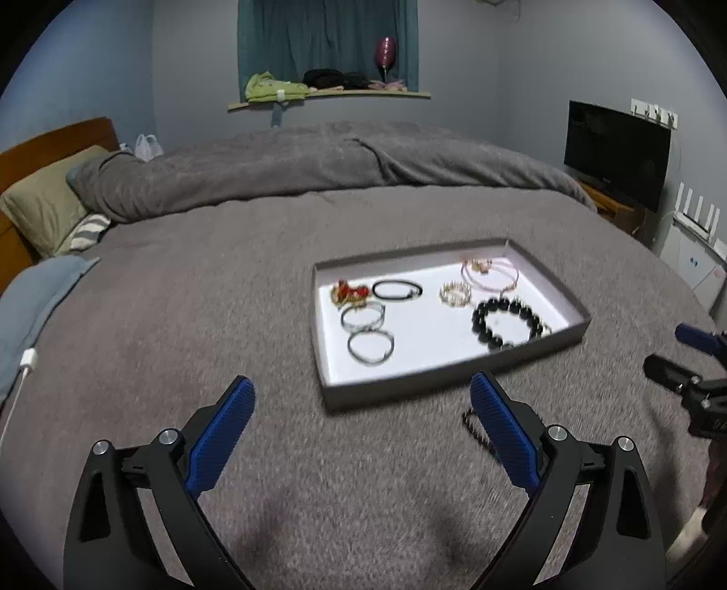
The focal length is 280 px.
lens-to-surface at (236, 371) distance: 0.256 metres.
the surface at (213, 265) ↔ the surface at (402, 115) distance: 2.168 metres.
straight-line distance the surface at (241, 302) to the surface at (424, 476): 0.293 metres.
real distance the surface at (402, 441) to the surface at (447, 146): 0.800 metres.
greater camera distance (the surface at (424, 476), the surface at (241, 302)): The surface at (241, 302).
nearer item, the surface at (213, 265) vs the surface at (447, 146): The surface at (213, 265).
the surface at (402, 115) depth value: 1.924 metres.
